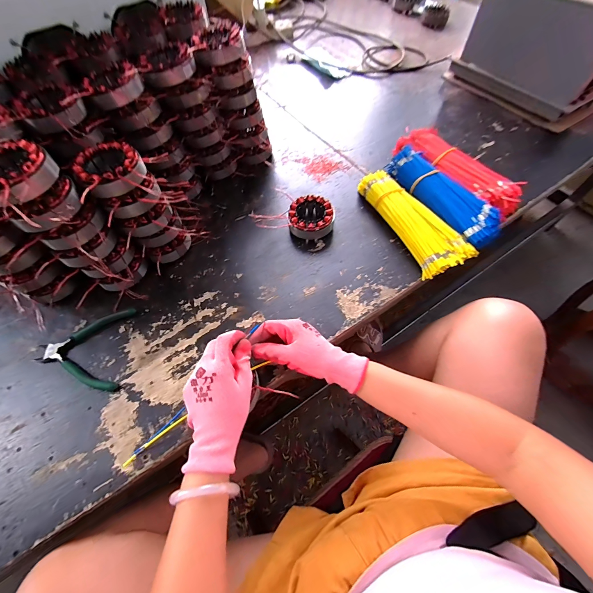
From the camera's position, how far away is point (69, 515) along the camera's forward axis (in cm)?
34.6

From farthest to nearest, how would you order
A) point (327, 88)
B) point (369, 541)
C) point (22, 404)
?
point (327, 88) → point (22, 404) → point (369, 541)

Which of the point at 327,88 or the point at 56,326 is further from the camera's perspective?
the point at 327,88

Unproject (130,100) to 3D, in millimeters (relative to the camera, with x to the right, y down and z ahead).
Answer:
(-262, -309, 462)

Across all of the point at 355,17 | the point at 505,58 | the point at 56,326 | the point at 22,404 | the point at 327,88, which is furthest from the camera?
the point at 355,17

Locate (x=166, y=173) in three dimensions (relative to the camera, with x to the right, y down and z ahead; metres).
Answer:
(-0.253, -0.238, 0.568)

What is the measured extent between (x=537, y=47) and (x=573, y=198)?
0.81 m

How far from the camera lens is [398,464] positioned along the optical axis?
0.46 m

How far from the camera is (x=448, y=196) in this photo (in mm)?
536

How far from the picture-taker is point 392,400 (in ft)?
1.15

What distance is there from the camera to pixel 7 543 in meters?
0.34

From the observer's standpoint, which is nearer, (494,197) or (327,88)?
(494,197)

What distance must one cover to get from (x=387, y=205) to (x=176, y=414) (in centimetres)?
48.7

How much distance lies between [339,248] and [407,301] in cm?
64.4

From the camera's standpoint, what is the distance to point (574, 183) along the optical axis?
1.09 meters

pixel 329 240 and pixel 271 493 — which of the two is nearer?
pixel 329 240

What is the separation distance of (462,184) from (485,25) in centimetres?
46.9

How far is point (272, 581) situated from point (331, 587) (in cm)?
10.4

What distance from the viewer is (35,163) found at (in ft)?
1.13

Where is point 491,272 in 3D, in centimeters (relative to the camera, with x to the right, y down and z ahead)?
(72.6, -8.8, 108.8)

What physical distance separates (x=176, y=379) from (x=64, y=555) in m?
0.21

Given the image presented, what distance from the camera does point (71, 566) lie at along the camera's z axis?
0.33 m

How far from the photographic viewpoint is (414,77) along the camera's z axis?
2.693 feet
